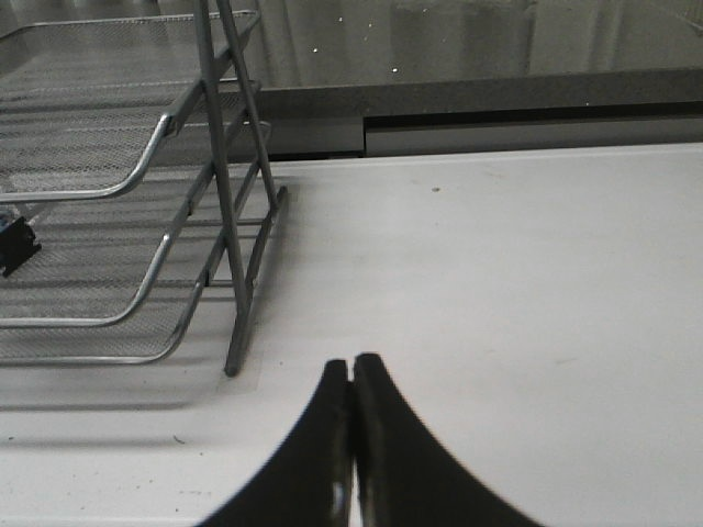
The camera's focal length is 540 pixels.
For this image, is the point at (557, 262) less than 800 millimetres away from the camera? (Y/N) Y
The point at (104, 322): more than 100 millimetres from the lens or not? (Y/N) Y
Depth ordering question: the point at (381, 415) in front of the point at (517, 187) relative to the camera? (Y/N) Y
Of the two, the point at (687, 184) and the point at (559, 396), which is closest to the camera? the point at (559, 396)
does the camera sit more than 800 millimetres from the point at (304, 385)
(Y/N) N
